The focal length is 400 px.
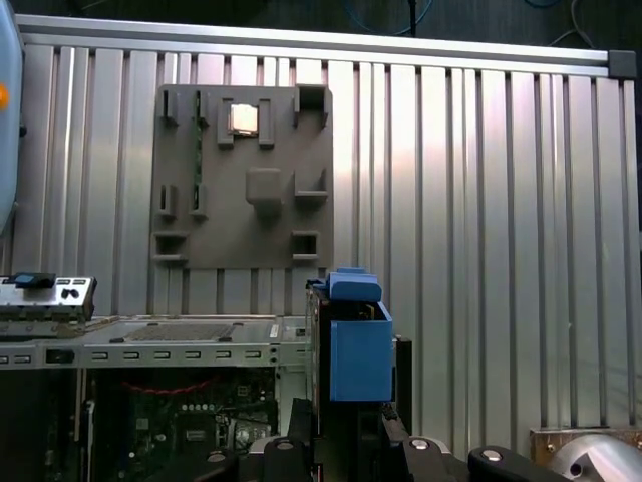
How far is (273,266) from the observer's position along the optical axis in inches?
18.19

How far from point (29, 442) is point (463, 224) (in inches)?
20.91

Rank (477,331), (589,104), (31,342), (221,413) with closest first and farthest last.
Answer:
(31,342)
(221,413)
(477,331)
(589,104)

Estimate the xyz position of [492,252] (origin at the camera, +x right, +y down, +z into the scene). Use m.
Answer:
(0.212, 0.009, 0.490)

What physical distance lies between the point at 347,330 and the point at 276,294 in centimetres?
34.7

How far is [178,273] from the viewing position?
0.457 meters

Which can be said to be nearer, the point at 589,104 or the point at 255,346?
the point at 255,346

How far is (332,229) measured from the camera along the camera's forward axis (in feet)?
1.549

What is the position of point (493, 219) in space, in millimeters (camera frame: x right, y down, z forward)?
(214, -33, 493)

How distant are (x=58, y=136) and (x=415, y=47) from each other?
0.445 meters

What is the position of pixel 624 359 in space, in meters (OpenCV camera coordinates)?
(0.384, 0.145, 0.496)

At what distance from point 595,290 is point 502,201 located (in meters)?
0.165

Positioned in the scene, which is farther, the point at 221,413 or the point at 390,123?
the point at 390,123

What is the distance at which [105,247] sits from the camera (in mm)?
452

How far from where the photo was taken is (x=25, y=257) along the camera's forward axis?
44.5 cm

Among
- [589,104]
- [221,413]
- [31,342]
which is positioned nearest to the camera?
[31,342]

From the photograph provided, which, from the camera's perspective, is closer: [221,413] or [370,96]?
[221,413]

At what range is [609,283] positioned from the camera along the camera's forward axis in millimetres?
500

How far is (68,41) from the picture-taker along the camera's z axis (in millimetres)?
463

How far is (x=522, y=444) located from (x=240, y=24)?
139.3cm

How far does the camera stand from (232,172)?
463mm

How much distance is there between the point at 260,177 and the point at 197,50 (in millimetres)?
253

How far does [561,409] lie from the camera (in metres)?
0.486
